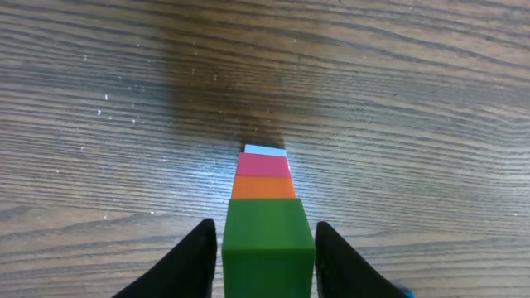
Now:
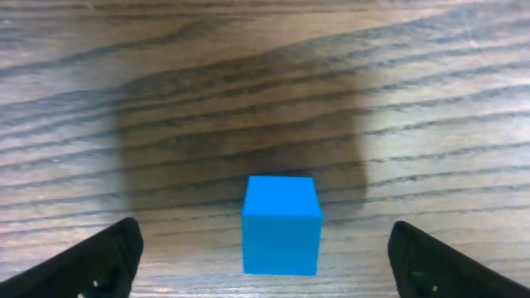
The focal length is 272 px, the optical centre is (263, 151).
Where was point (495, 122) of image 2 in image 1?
[500, 276]
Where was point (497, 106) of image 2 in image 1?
[502, 270]
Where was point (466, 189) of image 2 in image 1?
out of view
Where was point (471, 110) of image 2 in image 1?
[491, 271]
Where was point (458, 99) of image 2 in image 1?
[486, 266]
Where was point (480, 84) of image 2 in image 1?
[497, 262]
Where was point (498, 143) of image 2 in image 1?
[499, 284]
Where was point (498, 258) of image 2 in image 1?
out of view
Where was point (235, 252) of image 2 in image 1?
out of view
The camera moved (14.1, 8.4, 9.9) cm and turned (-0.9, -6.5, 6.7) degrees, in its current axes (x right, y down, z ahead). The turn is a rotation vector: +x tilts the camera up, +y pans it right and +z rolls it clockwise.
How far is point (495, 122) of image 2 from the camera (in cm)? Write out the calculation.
Match in image 1: (500, 276)
Lens distortion: small
With the camera's turn undone = (500, 276) rotated by (0.9, 6.5, -6.7) degrees = (574, 252)
Shift in y = 252 − 122 = 130 px
Pixels from centre = 252 − 151 = 101 px
Depth = (focal length × move down − pixels from centre × move ahead) / shift = (272 × 8.4 − 101 × 9.9) / 130 = (2284.8 − 999.9) / 130 = 1284.9 / 130 = 9.9 cm
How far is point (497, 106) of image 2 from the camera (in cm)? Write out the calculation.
Match in image 1: (502, 270)
Lens distortion: small
With the camera's turn undone = (502, 270) rotated by (0.9, 6.5, -6.7) degrees = (575, 245)
Shift in y = 245 − 106 = 139 px
Pixels from centre = 245 − 151 = 94 px
Depth = (focal length × move down − pixels from centre × move ahead) / shift = (272 × 8.4 − 94 × 9.9) / 139 = (2284.8 − 930.6) / 139 = 1354.2 / 139 = 9.7 cm
